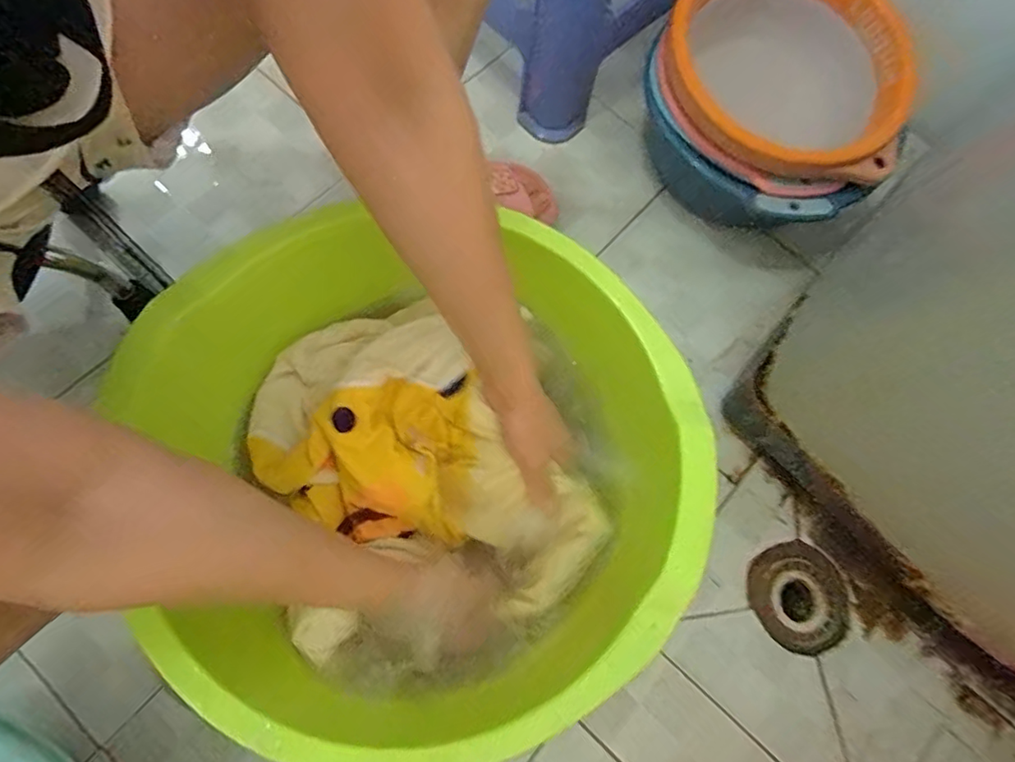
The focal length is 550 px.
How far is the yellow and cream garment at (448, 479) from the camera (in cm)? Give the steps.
Edges: (287, 612), (610, 534)
Actual size ≈ 28.9 cm
Apparent size = √((610 - 287)² + (612 - 534)²) = 332 px
Depth = focal length × actual size / apparent size = 550 × 28.9 / 332 = 47.9 cm
